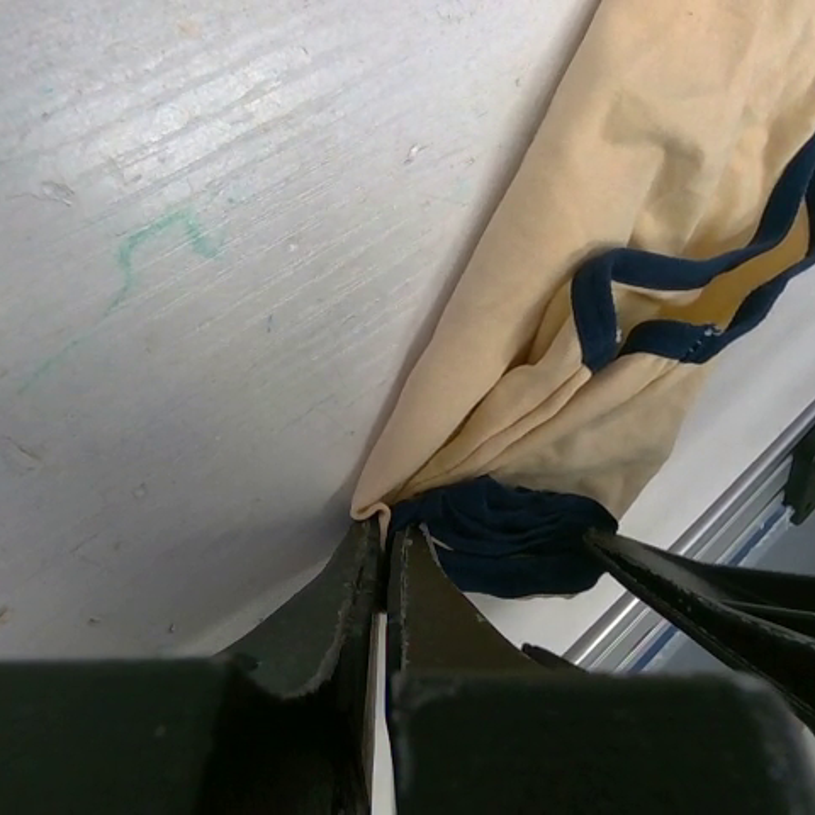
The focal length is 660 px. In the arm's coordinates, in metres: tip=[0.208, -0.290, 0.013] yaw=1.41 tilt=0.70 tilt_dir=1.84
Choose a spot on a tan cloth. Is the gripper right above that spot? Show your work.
Tan cloth: pixel (685, 106)
Going straight down, the gripper lands at: (380, 510)
Error right in the image: about 0.072 m
Error up in the image: about 0.082 m
Image right, in the arm's axes = (cos(yaw), sin(yaw)) = (cos(1.41), sin(1.41)) = (0.160, 0.987)
Image up, in the arm's axes = (-sin(yaw), cos(yaw)) = (-0.987, 0.160)
Move = error right * image right + error up * image up = 0.072 * (0.160, 0.987) + 0.082 * (-0.987, 0.160) = (-0.069, 0.084) m
Target = tip + move = (0.208, -0.290) + (-0.069, 0.084) = (0.139, -0.206) m
Distance to move = sqrt((-0.069)^2 + 0.084^2) = 0.109 m
Lined up (within 0.02 m)? 0.109 >= 0.02, so no
